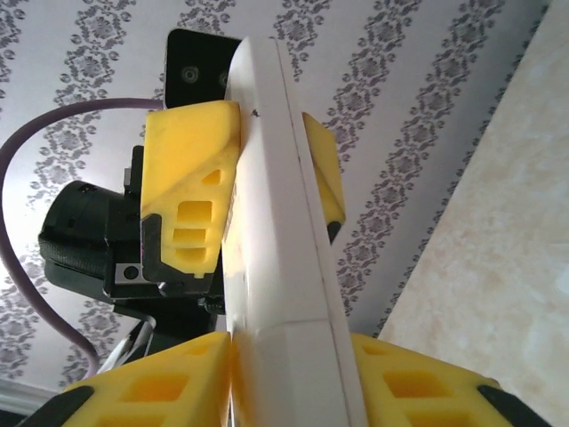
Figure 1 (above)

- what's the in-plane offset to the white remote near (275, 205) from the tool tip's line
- Left by 3 millimetres, up by 42 millimetres.
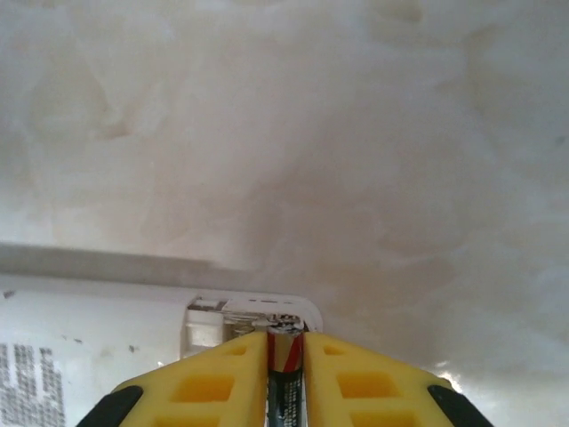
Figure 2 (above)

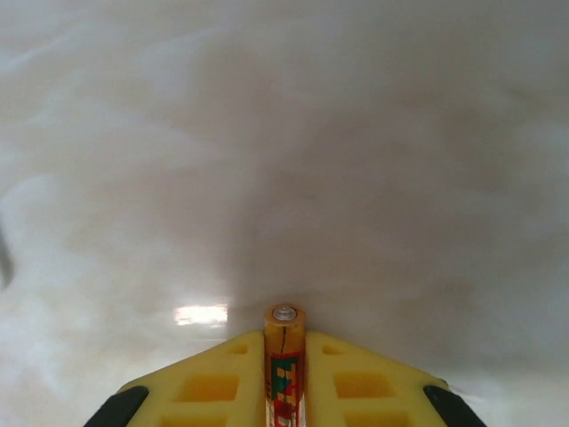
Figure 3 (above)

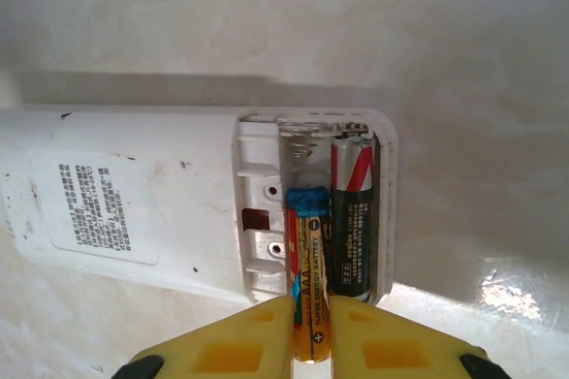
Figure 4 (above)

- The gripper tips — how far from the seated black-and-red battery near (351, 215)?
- 27 millimetres.
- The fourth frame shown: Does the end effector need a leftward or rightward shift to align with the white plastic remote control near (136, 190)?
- Left.
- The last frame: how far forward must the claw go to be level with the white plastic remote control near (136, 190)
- 20 millimetres.
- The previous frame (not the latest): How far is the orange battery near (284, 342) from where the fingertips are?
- 12 millimetres.
